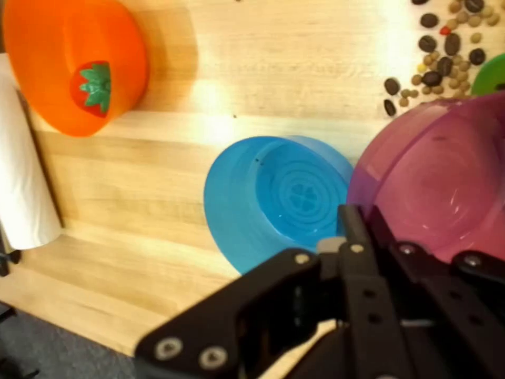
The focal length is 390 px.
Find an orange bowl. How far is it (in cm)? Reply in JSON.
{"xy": [62, 35], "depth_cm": 33.4}
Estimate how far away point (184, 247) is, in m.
0.381
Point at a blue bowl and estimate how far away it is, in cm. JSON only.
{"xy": [278, 178], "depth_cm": 29.5}
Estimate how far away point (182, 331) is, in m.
0.088
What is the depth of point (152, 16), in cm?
29.5
